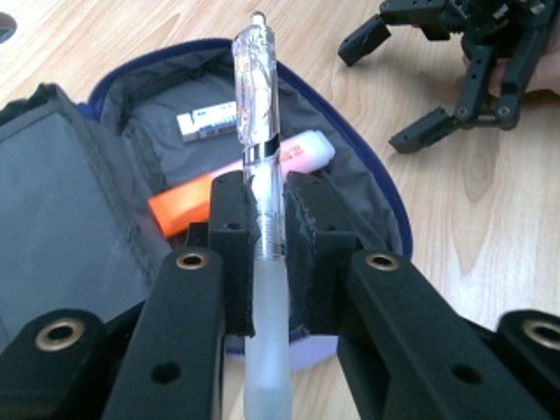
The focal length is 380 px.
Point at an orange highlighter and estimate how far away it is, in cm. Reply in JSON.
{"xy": [182, 209], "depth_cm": 21.3}
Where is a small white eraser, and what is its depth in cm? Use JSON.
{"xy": [207, 121], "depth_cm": 25.9}
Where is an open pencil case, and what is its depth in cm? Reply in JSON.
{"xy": [46, 210], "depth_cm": 20.5}
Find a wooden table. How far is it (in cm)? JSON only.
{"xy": [518, 228], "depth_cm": 25.3}
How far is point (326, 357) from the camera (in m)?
0.201
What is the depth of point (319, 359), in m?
0.198
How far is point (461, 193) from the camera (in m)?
0.265
